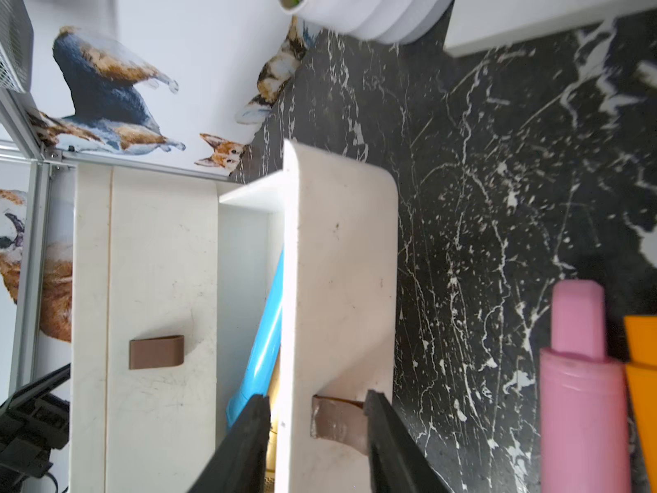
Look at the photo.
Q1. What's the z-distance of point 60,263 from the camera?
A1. 59.6 centimetres.

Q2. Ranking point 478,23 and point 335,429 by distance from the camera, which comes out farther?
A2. Point 478,23.

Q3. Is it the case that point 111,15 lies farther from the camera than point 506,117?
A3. Yes.

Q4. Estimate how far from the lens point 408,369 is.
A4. 25.6 centimetres.

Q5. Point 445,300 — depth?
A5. 22.9 centimetres.

